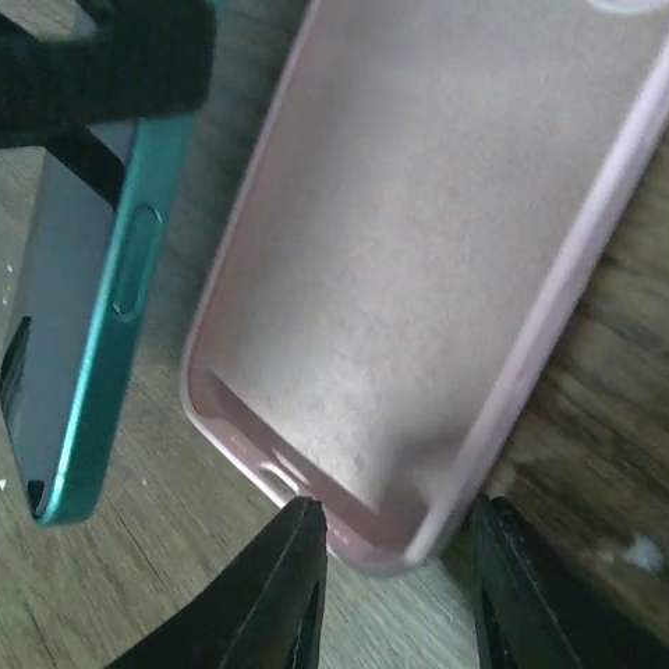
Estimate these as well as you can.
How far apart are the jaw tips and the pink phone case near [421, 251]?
2 inches
